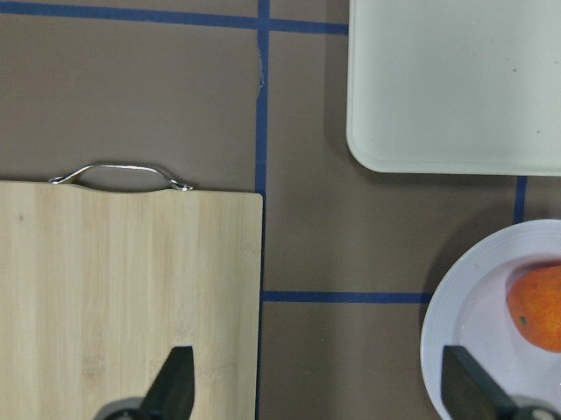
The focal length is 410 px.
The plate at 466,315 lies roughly 0.27 m from the fingertips.
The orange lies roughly 0.30 m from the fingertips.
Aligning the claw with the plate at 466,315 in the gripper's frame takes 0.16 m to the right and 0.06 m down.
